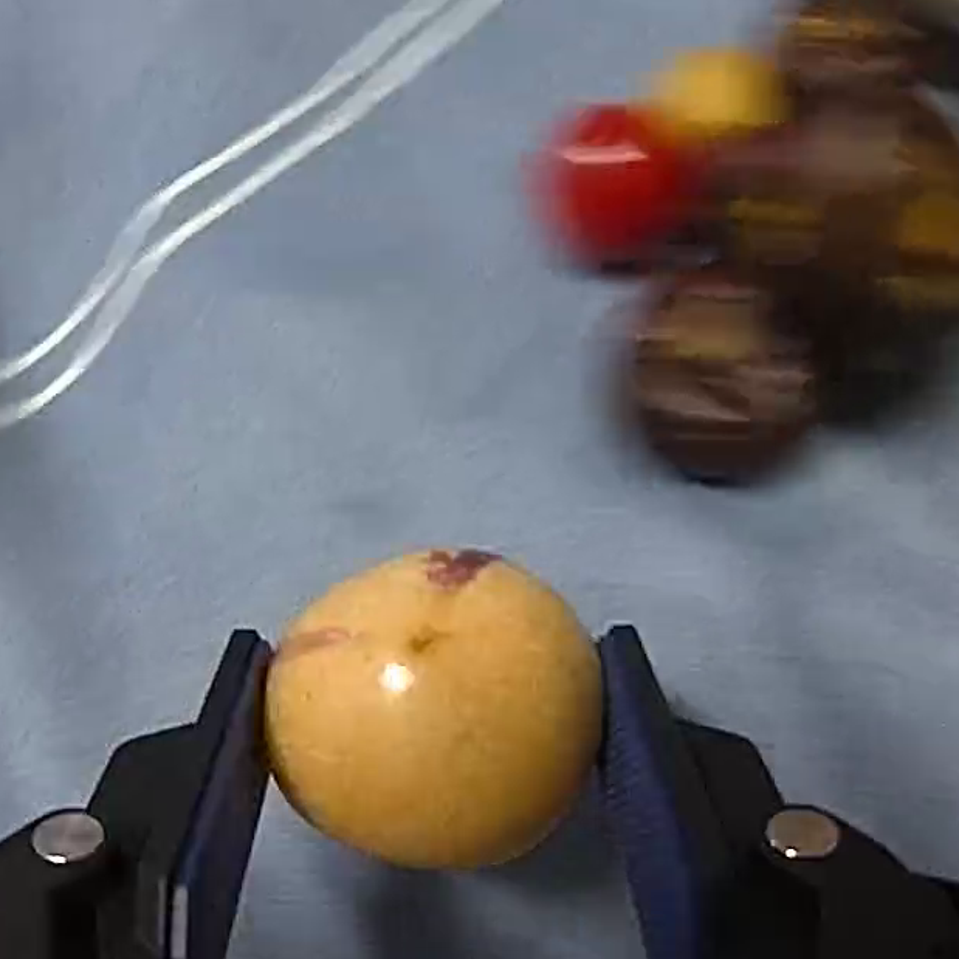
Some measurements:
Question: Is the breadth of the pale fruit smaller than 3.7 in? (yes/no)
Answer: Yes.

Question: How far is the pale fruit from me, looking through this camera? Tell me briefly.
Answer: Close to 4.0 in.

